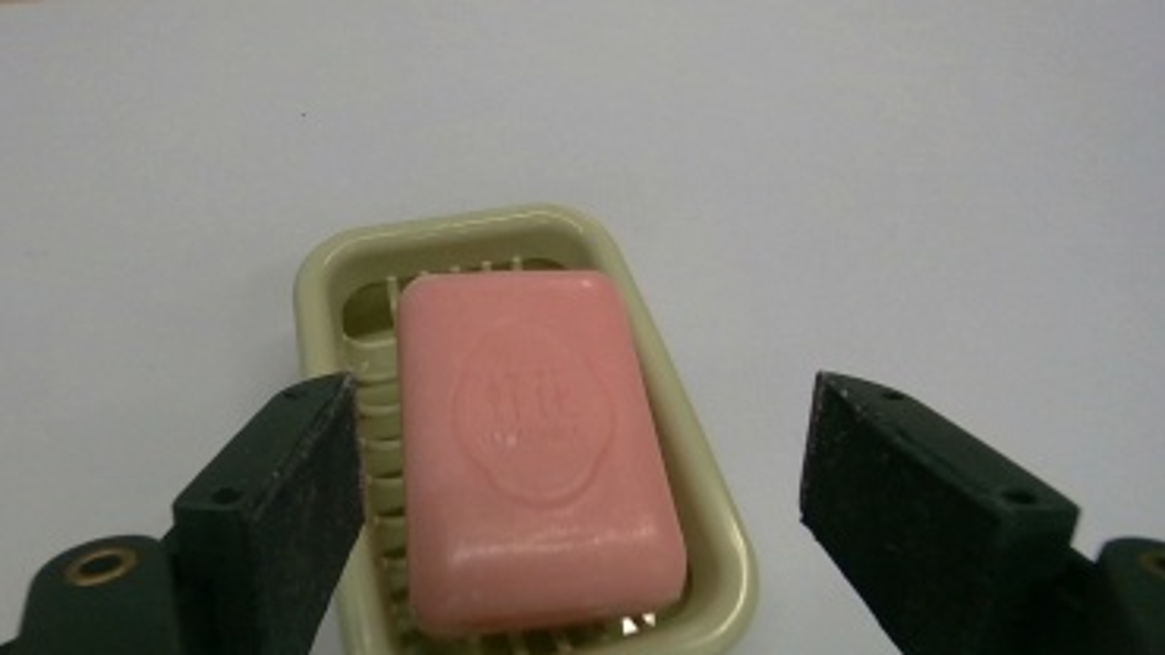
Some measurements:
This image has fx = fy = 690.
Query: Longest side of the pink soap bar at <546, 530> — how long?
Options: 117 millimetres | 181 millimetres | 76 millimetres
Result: 76 millimetres
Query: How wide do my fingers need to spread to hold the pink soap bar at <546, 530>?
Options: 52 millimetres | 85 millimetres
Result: 52 millimetres
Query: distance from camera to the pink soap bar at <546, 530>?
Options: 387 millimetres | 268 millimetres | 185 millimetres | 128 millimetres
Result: 128 millimetres
